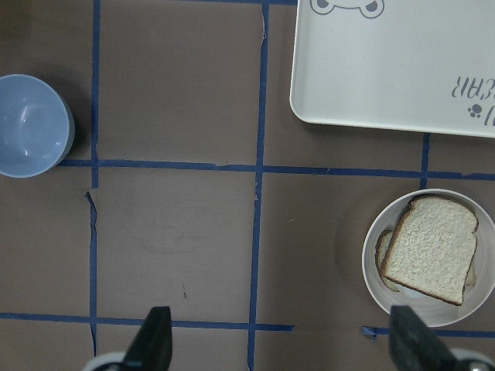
Report the depth value at the plate at [437, 313]. Tell me briefly.
From the lens, the plate at [437, 313] is about 52.3cm away.
Could you tell me whether the bread at [431, 247] would fit into a gap 8cm wide?
No
What's the range from the camera to the blue bowl? Tell me briefly.
The blue bowl is at a depth of 51.1cm.
